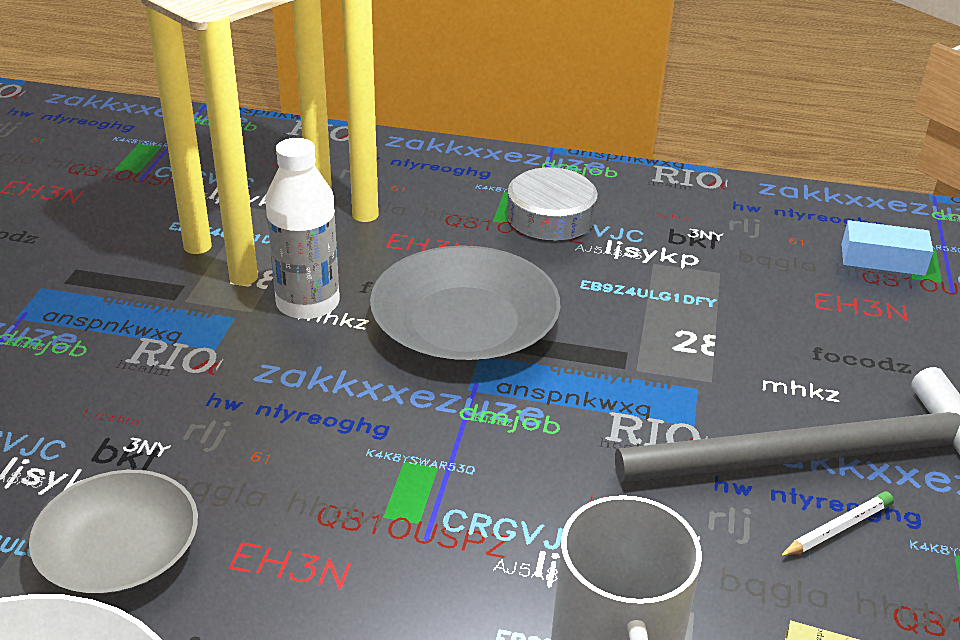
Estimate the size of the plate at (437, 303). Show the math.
Real size ≈ 15.9 cm
Opposite edges: (370, 303), (559, 303)
Apparent size = 559 - 370 = 189 px
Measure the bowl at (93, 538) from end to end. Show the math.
Real size ≈ 10.7 cm
Opposite edges: (33, 560), (194, 502)
Apparent size = √((194 - 33)² + (560 - 502)²) = 171 px
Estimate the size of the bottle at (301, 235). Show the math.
Real size ≈ 15.6 cm
Opposite edges: (295, 138), (307, 318)
Apparent size = √((307 - 295)² + (318 - 138)²) = 180 px
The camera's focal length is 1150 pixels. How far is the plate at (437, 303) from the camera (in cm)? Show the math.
Distance = focal length · real size / apparent size = 1150 · 15.9 / 189 = 96.7 cm
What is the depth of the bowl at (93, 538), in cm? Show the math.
Distance = focal length · real size / apparent size = 1150 · 10.7 / 171 = 72.0 cm
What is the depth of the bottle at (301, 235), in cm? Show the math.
Distance = focal length · real size / apparent size = 1150 · 15.6 / 180 = 99.7 cm
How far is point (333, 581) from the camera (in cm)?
76.0
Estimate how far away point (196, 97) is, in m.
2.801
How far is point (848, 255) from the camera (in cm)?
106.0
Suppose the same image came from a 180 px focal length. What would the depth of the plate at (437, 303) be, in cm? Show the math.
Distance = focal length · real size / apparent size = 180 · 15.9 / 189 = 15.1 cm
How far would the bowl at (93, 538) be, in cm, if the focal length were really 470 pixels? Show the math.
Distance = focal length · real size / apparent size = 470 · 10.7 / 171 = 29.4 cm
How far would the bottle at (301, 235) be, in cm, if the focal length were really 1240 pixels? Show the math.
Distance = focal length · real size / apparent size = 1240 · 15.6 / 180 = 107.5 cm
